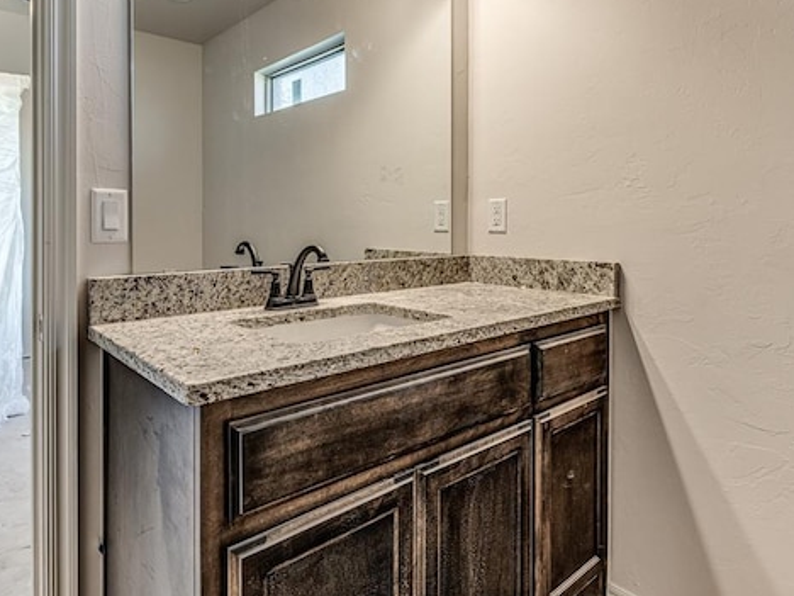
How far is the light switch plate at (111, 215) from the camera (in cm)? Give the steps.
Edges: (109, 188), (109, 244)
Real span ≈ 12.6 cm
Apparent span = 244 - 188 = 56 px
Focal length ≈ 520 px
Distance from the camera = focal length · real span / apparent span = 520 · 12.6 / 56 = 117.0 cm
